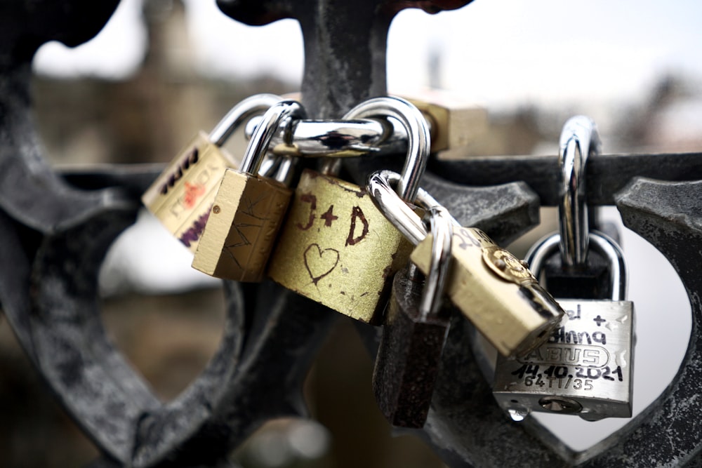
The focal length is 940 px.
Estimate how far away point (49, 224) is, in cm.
34.5
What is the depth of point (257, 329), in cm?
30.9
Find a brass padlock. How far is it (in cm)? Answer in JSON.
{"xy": [348, 228], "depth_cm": 26.3}
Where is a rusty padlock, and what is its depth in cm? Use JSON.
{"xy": [415, 332], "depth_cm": 22.5}
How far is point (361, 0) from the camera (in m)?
0.28
